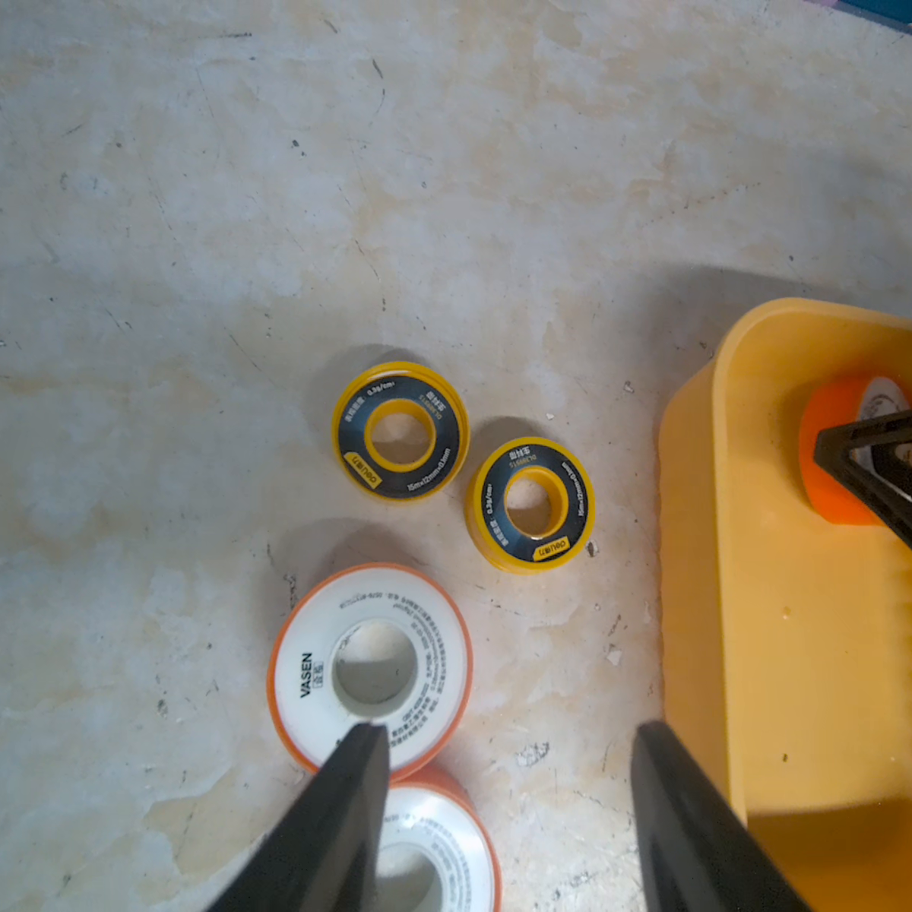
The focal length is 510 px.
- Please report the left/right offset of the sealing tape spool near x=372, y=650 from the gripper.
- Left: 0.062 meters
- By how much should the gripper move forward to bring its tips level with the sealing tape spool near x=372, y=650?
- Around 0.090 meters
